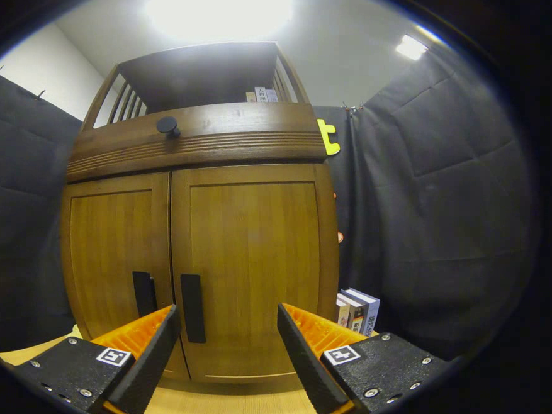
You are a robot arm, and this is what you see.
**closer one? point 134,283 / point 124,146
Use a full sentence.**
Out of point 134,283 and point 124,146, closest to the camera is point 134,283.

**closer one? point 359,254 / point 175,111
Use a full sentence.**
Out of point 359,254 and point 175,111, closest to the camera is point 175,111.

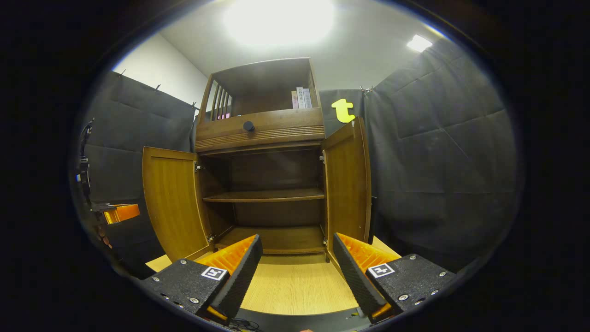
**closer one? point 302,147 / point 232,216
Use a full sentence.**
Out of point 302,147 and point 232,216, closest to the camera is point 302,147.

